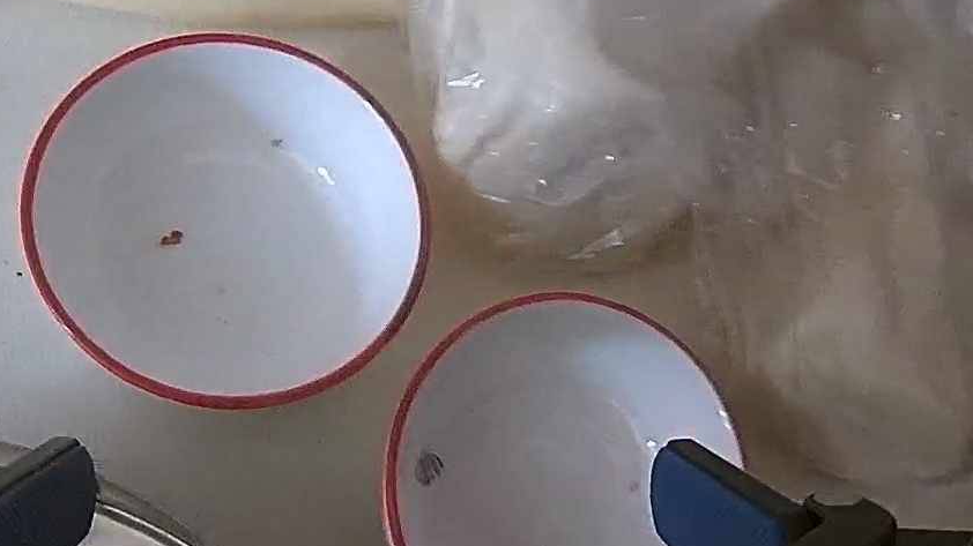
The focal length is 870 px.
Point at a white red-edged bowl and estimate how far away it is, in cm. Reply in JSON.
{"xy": [224, 209], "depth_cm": 21.4}
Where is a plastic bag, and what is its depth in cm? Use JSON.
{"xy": [789, 10], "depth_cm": 14.6}
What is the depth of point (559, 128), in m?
0.180
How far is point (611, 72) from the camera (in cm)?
16.8
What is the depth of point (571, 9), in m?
0.158
